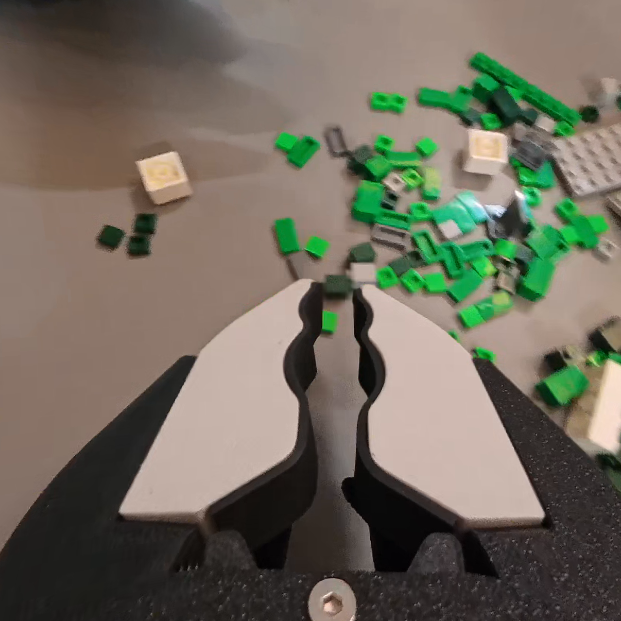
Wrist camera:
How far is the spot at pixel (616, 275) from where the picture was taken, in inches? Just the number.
7.0
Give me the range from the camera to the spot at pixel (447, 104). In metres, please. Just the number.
0.208
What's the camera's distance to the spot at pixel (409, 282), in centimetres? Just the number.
17.6
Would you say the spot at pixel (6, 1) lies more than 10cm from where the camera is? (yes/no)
yes
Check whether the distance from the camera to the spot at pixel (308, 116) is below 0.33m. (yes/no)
yes
